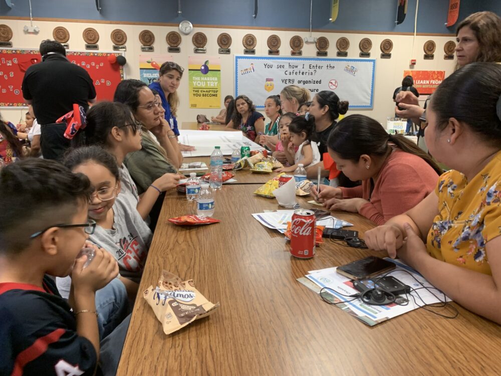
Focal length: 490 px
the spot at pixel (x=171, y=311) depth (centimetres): 93.6
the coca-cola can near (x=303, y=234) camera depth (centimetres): 116.9
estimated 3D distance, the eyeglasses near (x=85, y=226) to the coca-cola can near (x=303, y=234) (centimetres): 49.7
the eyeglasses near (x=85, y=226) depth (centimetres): 96.2
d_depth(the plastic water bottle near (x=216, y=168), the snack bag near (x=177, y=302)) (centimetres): 117.2
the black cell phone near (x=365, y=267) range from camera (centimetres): 110.6
